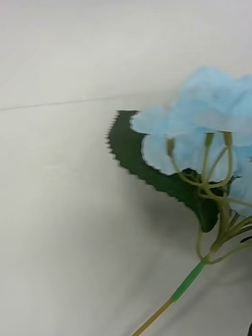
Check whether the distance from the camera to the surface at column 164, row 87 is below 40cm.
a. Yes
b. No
a. Yes
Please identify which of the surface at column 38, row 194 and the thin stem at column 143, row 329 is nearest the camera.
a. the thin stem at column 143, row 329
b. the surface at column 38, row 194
a. the thin stem at column 143, row 329
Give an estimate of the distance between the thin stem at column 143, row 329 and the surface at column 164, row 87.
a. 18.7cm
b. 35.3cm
a. 18.7cm
